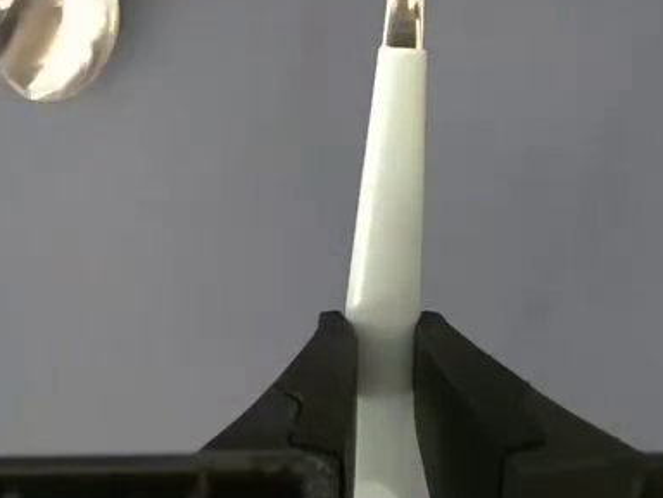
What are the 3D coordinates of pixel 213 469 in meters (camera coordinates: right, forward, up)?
(-0.007, 0.035, -0.014)

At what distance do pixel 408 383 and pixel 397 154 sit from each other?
0.04 m

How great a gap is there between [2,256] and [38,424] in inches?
2.27

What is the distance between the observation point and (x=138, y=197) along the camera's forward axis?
157 millimetres

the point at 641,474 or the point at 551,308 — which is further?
the point at 551,308

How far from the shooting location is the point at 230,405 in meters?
0.18

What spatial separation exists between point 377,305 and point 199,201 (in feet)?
0.26

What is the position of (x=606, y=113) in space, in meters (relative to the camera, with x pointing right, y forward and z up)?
(0.073, 0.147, 0.036)

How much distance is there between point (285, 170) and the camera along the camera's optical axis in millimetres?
154

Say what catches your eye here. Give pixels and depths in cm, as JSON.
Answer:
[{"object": "pale-handled spoon", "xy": [391, 149], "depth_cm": 9.1}]

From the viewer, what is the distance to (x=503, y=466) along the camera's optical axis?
0.199ft

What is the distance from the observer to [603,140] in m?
0.15

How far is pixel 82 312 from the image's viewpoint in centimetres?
16.9

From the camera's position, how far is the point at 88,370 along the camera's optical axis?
17.5cm

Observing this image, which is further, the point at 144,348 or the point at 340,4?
the point at 144,348

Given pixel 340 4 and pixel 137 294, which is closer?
pixel 340 4

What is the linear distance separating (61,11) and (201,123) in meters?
0.04

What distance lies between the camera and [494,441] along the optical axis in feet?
0.20
